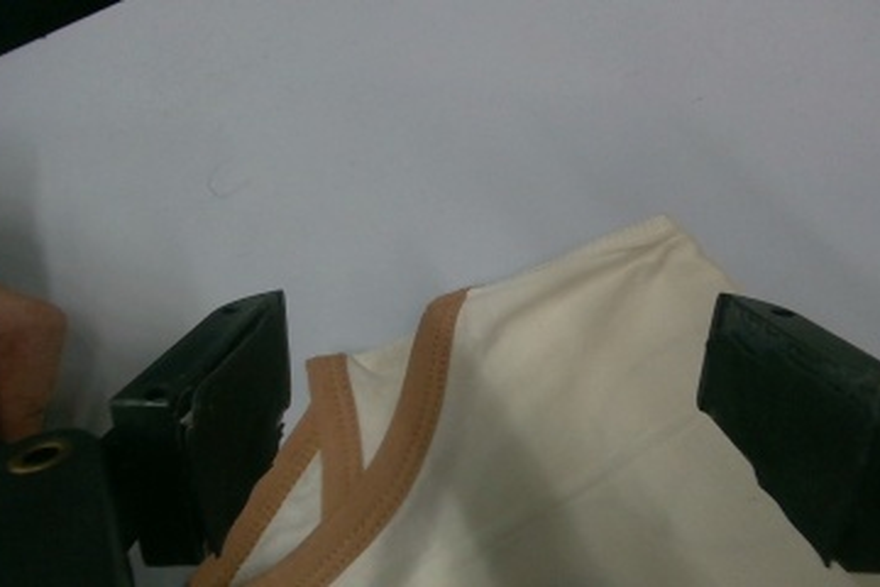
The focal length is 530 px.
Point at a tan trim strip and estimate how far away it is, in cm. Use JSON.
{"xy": [326, 368], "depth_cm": 16.1}
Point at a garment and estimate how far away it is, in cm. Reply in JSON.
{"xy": [504, 458], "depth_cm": 14.2}
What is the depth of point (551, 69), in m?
0.21
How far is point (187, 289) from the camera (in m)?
0.19
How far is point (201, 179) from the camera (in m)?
0.22
